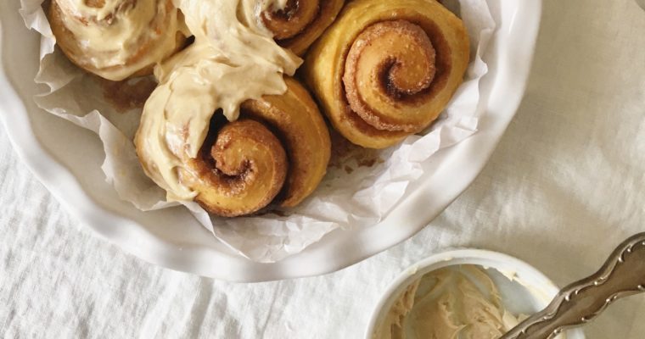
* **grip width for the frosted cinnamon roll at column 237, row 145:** 8.0 centimetres
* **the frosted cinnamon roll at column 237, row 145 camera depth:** 43.5 centimetres
